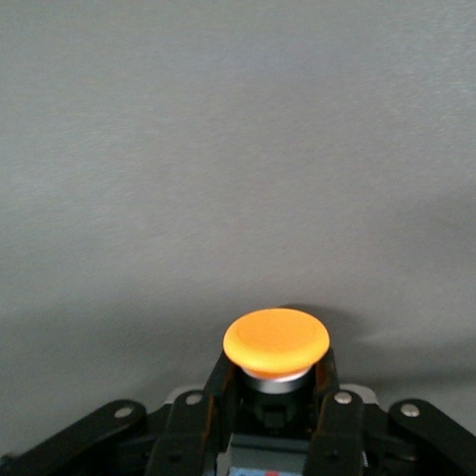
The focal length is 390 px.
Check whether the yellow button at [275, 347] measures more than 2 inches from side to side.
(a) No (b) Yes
a
